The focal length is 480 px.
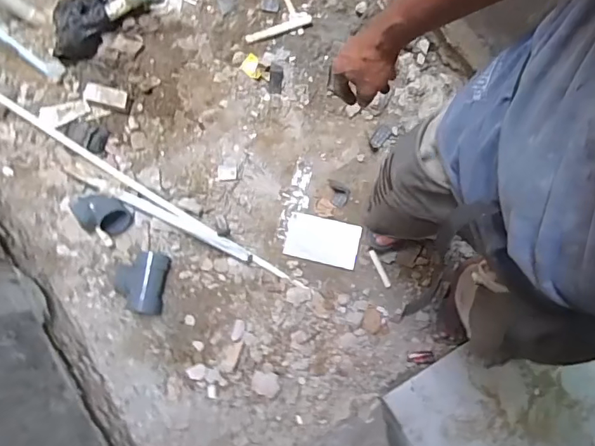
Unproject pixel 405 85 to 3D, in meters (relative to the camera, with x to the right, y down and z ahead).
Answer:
(0.337, -0.426, 1.492)

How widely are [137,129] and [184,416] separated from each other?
935mm

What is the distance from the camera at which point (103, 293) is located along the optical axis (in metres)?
1.573

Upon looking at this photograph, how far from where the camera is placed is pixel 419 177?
23.80 inches

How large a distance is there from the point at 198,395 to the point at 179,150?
778mm

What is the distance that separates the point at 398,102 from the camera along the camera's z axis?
4.878ft

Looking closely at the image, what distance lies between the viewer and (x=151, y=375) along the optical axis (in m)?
1.497

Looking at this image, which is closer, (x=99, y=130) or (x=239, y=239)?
(x=239, y=239)

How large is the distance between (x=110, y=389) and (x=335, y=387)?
2.272 ft

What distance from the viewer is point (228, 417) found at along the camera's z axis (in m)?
1.430

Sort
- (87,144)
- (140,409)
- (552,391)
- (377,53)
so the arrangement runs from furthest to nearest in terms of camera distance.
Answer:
1. (87,144)
2. (140,409)
3. (552,391)
4. (377,53)

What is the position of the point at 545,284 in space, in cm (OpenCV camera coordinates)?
(21.1, 5.3, 39.4)

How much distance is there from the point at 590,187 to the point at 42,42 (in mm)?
1836

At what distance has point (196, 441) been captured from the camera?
143.1 cm

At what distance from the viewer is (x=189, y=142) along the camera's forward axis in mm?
1586

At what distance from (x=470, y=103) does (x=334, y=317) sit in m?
1.038

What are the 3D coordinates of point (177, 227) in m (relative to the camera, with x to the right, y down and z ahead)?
(-0.375, 0.015, 1.535)

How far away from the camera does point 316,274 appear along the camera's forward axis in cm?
147.1

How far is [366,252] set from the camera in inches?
56.87

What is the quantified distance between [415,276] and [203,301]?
655 mm

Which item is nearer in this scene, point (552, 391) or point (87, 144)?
point (552, 391)

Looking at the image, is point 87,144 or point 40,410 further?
point 87,144

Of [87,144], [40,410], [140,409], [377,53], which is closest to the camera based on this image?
[377,53]
